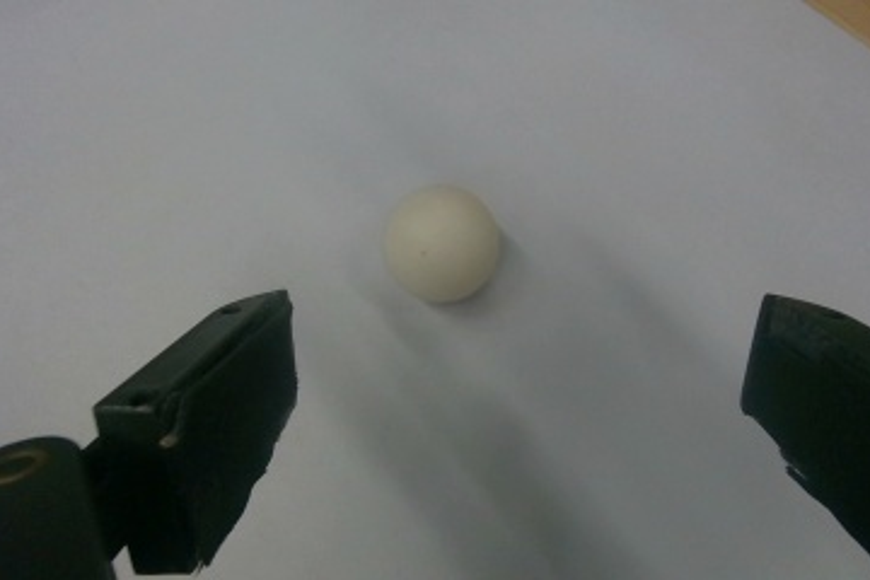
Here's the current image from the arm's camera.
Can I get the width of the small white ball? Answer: It's about 1.4in across.
